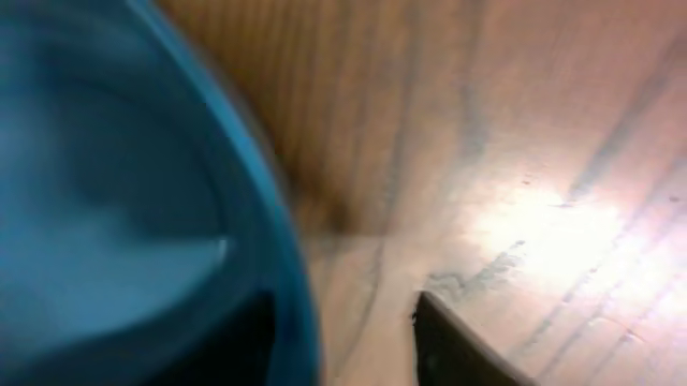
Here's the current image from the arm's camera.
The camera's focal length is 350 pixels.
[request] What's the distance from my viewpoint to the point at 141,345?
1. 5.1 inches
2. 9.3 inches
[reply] 1
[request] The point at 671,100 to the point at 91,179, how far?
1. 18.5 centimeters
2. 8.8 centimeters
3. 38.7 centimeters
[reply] 1
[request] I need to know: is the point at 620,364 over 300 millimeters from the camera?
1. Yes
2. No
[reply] 2
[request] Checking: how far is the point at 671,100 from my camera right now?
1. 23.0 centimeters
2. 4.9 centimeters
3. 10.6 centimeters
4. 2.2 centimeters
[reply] 3
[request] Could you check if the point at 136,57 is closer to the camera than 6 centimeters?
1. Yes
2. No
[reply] 2
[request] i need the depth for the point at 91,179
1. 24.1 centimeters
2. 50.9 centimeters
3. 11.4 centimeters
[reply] 3
